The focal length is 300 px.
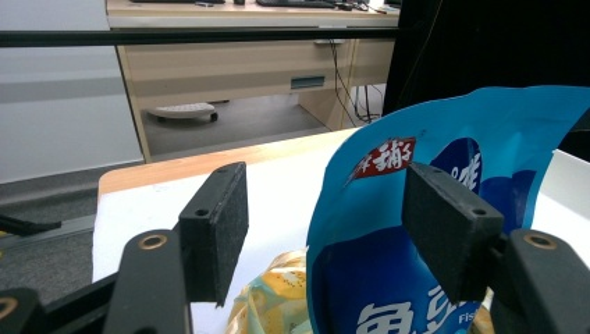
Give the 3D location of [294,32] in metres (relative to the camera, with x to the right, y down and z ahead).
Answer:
(-0.005, -0.523, 1.170)

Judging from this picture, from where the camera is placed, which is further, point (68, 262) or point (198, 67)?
point (198, 67)

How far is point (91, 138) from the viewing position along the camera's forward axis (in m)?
1.315

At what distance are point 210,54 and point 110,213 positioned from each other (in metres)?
1.157

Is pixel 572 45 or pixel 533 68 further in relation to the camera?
pixel 533 68

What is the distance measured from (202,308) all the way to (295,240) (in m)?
0.136

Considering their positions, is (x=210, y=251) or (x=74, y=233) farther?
(x=74, y=233)

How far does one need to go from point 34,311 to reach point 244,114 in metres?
2.154

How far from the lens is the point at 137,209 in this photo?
1.360 feet

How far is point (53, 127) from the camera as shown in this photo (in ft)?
4.027

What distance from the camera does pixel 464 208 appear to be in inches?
2.93

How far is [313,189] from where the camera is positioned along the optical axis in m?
0.481

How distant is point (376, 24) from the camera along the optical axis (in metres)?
1.619

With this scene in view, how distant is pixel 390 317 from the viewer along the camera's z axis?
157mm

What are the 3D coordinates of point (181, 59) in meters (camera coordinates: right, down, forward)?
(-0.510, -0.485, 1.348)

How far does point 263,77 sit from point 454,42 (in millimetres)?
969

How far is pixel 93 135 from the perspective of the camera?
131.4 centimetres

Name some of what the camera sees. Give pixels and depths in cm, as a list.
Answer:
- blue bag [373, 263]: 14.8 cm
